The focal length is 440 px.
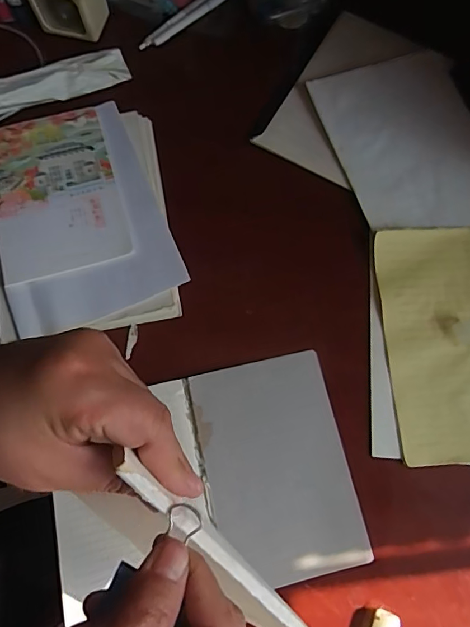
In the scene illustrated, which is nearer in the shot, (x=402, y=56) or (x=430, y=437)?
(x=430, y=437)

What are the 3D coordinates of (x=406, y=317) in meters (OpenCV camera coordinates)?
(0.190, 0.004, 0.489)

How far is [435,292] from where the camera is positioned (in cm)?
49.7

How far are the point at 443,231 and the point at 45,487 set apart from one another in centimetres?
48.8

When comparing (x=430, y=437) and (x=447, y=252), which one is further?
(x=447, y=252)

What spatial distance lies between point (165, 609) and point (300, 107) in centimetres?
55.0

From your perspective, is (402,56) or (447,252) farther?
(402,56)

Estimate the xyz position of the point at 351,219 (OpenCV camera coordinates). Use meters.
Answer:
(0.137, -0.111, 0.514)

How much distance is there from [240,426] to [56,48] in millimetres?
580

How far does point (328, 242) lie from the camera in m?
0.51

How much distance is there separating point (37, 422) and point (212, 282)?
33.3 centimetres

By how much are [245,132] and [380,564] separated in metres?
0.49

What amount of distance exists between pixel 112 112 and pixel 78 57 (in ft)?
0.30

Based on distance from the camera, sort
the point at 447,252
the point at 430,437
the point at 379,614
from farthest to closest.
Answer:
1. the point at 447,252
2. the point at 430,437
3. the point at 379,614

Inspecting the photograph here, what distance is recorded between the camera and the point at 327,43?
58.3cm

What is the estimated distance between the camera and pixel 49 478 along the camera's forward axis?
7.71 inches

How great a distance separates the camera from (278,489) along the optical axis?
45.1 centimetres

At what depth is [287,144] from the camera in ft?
1.78

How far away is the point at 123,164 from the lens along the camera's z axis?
1.717 ft

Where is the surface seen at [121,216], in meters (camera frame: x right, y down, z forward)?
(-0.129, -0.110, 0.503)

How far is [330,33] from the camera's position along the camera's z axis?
0.59 m

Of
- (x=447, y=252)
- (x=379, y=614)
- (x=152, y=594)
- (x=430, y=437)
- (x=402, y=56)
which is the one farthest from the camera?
(x=402, y=56)

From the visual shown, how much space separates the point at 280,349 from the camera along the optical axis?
1.590 ft
